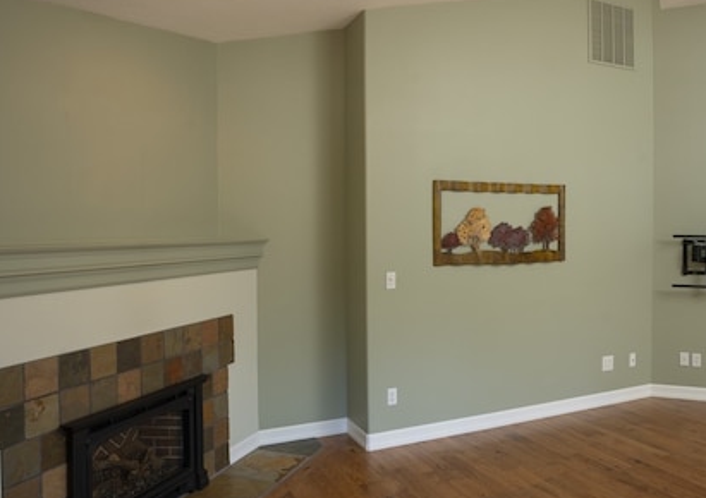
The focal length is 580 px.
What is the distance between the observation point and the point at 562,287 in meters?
4.28

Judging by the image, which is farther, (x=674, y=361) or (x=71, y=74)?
(x=674, y=361)

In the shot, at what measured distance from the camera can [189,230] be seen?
3.66 metres

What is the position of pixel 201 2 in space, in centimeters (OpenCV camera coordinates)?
(-78, -129, 315)

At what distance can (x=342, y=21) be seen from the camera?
3.78m

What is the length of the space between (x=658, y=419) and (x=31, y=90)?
443cm

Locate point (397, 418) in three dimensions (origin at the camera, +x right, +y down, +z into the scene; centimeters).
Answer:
(31, 113, 381)

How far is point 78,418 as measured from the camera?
273 centimetres

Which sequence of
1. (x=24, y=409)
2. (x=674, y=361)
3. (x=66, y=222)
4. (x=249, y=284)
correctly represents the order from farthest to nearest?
(x=674, y=361) > (x=249, y=284) > (x=66, y=222) > (x=24, y=409)

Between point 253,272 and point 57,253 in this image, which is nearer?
point 57,253

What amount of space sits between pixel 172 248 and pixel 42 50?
1.10m

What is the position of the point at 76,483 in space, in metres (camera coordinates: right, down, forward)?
(-1.18, 1.02, 2.66)

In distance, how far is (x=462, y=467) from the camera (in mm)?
3423

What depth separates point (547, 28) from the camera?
4.15m

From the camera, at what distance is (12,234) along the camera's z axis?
2834mm

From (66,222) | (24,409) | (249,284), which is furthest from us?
(249,284)

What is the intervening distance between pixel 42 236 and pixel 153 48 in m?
1.25

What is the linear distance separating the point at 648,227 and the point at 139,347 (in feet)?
12.8

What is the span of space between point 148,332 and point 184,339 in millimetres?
262

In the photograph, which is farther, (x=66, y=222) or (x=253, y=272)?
(x=253, y=272)

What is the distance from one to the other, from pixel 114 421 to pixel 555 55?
3.72 meters

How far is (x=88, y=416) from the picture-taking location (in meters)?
2.77

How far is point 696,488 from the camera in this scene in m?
2.95
